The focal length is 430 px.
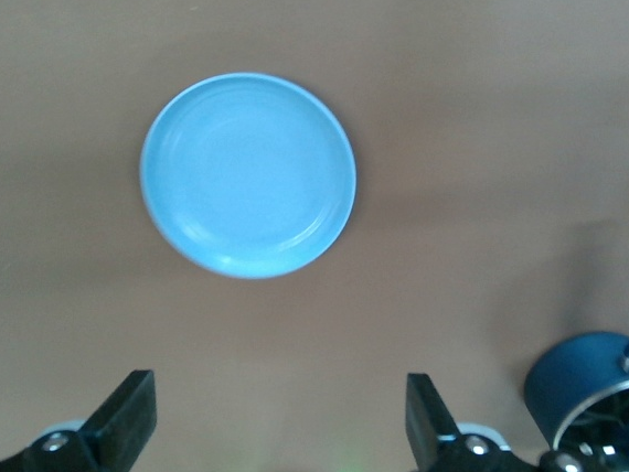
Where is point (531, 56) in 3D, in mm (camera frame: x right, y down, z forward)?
(195, -161, 379)

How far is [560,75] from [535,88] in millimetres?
23

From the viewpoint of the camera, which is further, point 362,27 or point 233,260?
point 233,260

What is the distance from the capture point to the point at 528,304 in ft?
1.62

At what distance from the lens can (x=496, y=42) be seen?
14.69 inches

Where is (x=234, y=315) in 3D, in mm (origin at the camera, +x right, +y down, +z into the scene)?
(-91, 91, 487)

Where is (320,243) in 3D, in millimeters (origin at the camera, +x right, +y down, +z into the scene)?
(6, 7, 438)

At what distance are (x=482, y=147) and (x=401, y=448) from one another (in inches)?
16.66

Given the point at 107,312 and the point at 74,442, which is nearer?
the point at 74,442

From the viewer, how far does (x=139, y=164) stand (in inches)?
16.12

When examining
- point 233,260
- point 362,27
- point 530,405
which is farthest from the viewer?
point 530,405

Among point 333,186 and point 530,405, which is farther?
point 530,405

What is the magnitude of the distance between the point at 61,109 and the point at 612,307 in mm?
627

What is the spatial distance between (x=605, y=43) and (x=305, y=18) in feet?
0.88

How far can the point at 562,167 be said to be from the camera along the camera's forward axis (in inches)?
16.72

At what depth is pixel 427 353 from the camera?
521mm

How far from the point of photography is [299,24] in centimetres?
36.2

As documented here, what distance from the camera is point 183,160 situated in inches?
15.83

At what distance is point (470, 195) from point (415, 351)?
0.665ft

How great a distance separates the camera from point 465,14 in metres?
0.36

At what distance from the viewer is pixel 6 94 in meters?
0.38

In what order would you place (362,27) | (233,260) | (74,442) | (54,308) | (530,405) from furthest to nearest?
(530,405) > (54,308) > (233,260) > (362,27) > (74,442)

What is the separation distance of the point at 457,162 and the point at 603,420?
327 millimetres
